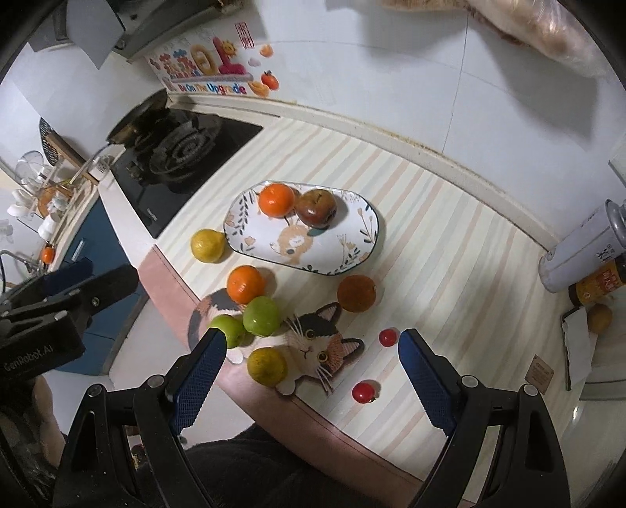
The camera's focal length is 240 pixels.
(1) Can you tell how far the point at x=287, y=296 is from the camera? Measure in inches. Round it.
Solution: 15 inches
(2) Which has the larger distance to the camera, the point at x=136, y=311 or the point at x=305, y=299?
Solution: the point at x=136, y=311
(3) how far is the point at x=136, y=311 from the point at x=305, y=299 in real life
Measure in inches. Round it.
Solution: 60 inches
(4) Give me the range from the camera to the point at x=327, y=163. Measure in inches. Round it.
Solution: 19 inches
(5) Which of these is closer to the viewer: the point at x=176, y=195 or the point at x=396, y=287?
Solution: the point at x=396, y=287
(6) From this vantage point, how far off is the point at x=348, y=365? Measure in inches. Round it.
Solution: 13 inches
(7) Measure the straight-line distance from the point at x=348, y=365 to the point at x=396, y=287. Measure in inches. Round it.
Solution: 5 inches
